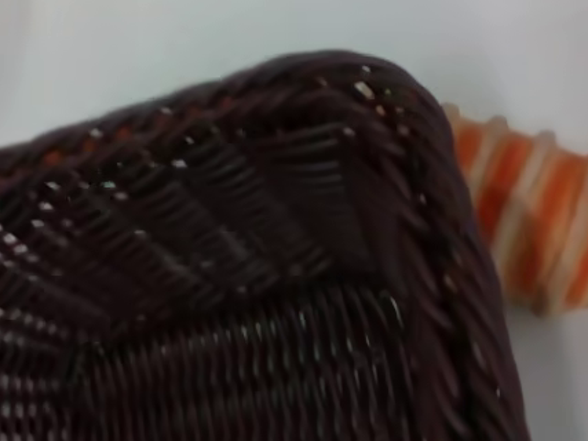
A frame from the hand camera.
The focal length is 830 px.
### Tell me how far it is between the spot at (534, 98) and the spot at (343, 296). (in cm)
Just about 12.0 centimetres.

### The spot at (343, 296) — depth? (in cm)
38.0 centimetres from the camera.

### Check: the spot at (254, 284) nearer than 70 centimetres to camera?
yep

